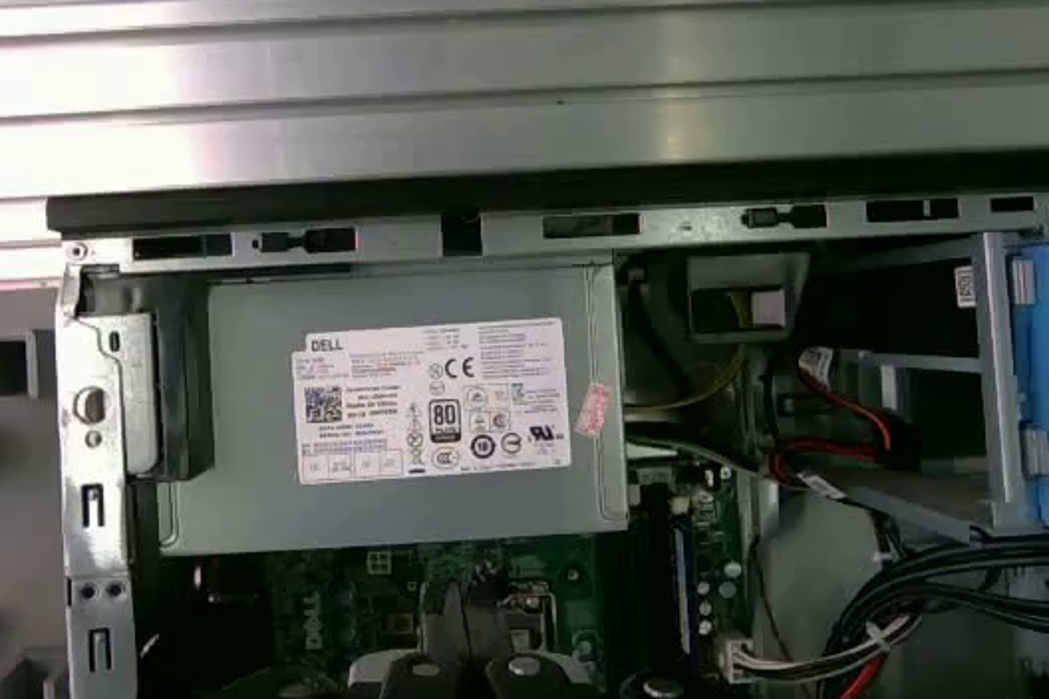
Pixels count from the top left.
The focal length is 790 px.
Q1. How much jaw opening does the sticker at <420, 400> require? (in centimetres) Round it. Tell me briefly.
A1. The sticker at <420, 400> measures 4 centimeters across.

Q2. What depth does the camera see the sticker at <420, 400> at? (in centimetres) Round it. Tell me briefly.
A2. The camera is separated from the sticker at <420, 400> by 22 centimeters.

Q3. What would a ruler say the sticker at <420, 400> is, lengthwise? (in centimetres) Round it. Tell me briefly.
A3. The longest visible dimension of the sticker at <420, 400> is 8 centimeters.

